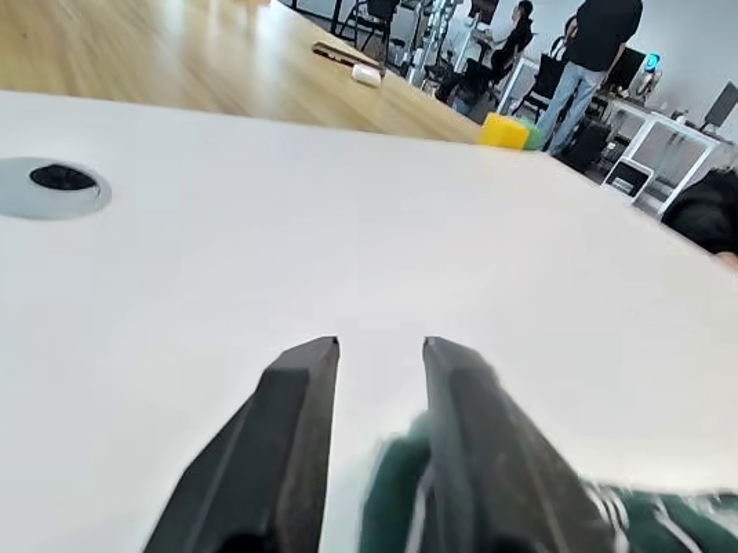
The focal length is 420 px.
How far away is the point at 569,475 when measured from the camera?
0.060 m

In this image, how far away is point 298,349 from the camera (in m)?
0.089

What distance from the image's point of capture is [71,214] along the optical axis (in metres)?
0.203

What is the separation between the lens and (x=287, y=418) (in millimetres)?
65

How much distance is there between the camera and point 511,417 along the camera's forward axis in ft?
0.218

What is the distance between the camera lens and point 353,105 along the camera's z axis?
1.945 feet
